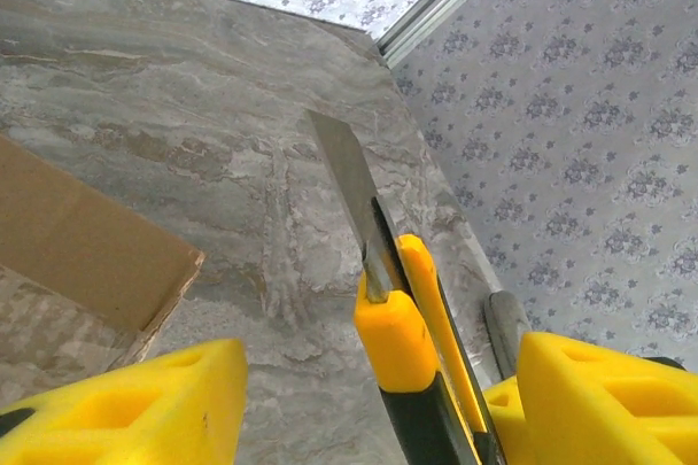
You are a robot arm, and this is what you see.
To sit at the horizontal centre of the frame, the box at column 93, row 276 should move right.
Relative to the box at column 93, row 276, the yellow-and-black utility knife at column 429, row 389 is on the right in the image.
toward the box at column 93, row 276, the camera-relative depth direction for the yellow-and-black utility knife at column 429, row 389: farther
